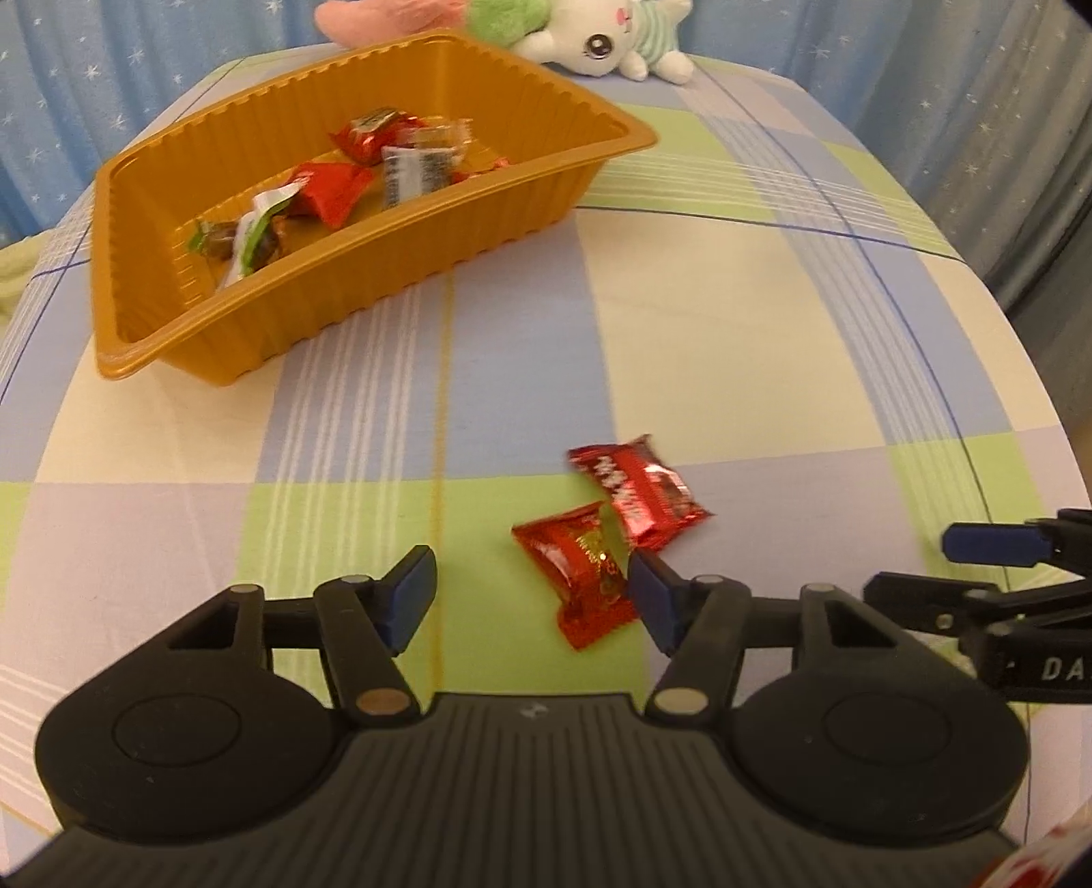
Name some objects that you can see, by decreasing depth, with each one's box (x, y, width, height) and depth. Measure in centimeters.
1. white plush toy: [512, 0, 181, 85], 38.4 cm
2. red candy wrapper: [331, 107, 91, 59], 26.7 cm
3. red candy wrapper: [288, 162, 87, 68], 24.3 cm
4. green white candy wrapper: [239, 181, 67, 95], 22.8 cm
5. orange plastic tray: [91, 31, 566, 354], 19.4 cm
6. red candy wrapper: [568, 435, 143, 116], 17.8 cm
7. red candy wrapper: [512, 503, 125, 147], 16.6 cm

